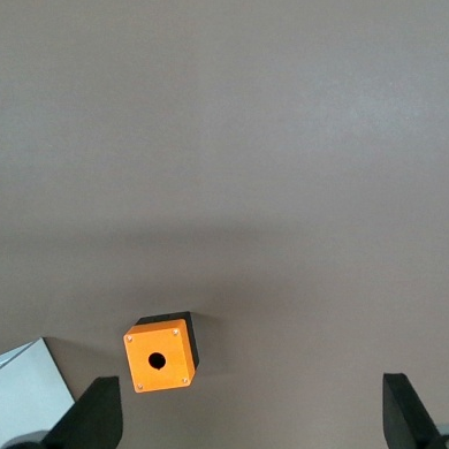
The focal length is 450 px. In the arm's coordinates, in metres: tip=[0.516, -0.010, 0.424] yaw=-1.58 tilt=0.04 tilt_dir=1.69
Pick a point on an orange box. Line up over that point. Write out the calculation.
Orange box: at (161, 354)
Spot straight below the gripper: (283, 226)
Error right in the picture: about -0.155 m
Error up in the picture: about -0.153 m
Picture right, in the arm's axes = (cos(yaw), sin(yaw)) = (cos(-1.58), sin(-1.58)) = (-0.009, -1.000)
Picture up, in the arm's axes = (-sin(yaw), cos(yaw)) = (1.000, -0.009)
Move = error right * picture right + error up * picture up = -0.155 * (-0.009, -1.000) + (-0.153) * (1.000, -0.009) = (-0.152, 0.156) m
New position = tip + move = (0.516, -0.010) + (-0.152, 0.156) = (0.364, 0.146) m
Length of the move = sqrt((-0.152)^2 + 0.156^2) = 0.218 m
Lined up to begin with (within 0.02 m)? 0.218 >= 0.02, so no
